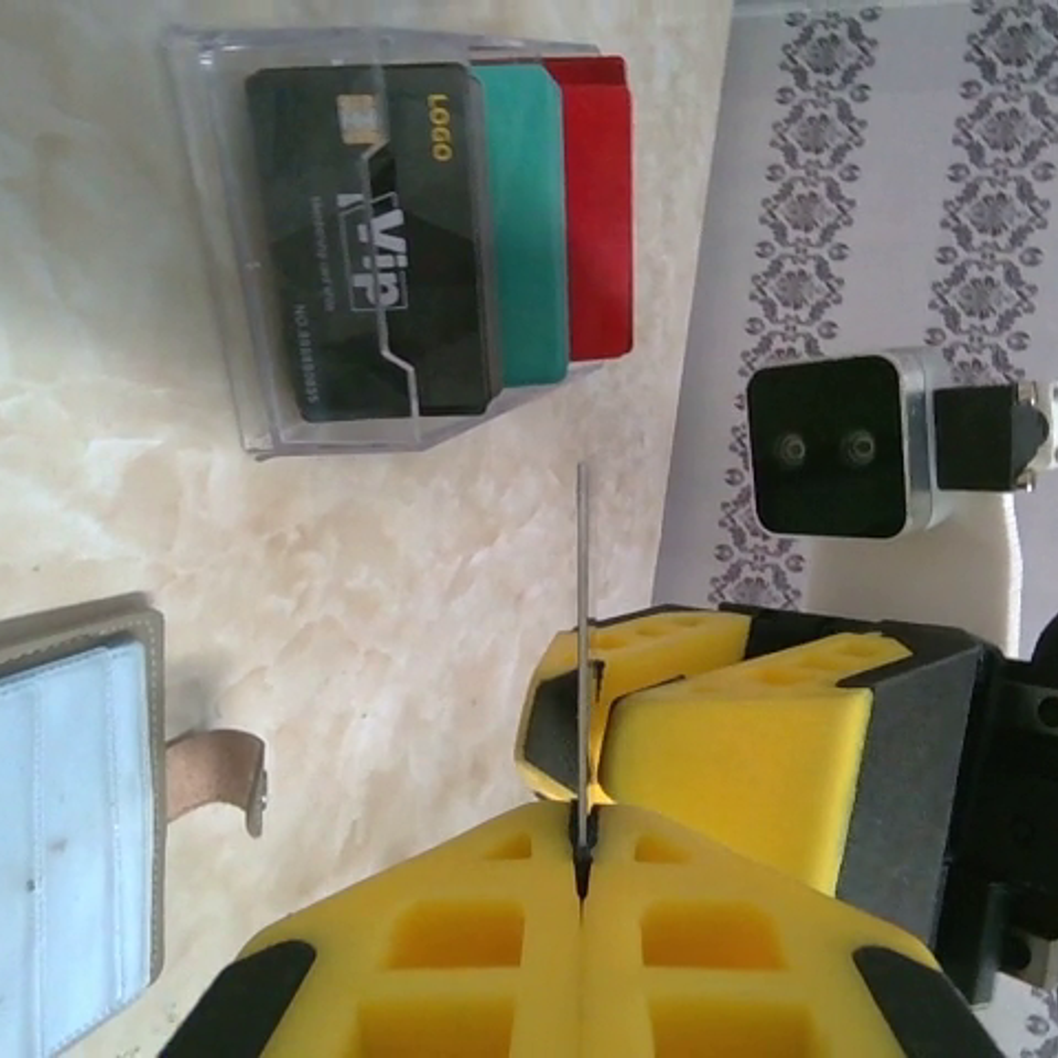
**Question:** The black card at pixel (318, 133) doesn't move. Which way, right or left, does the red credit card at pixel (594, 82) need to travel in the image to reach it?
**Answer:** Left

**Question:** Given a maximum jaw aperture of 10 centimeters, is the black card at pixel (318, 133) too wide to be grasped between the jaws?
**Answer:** No

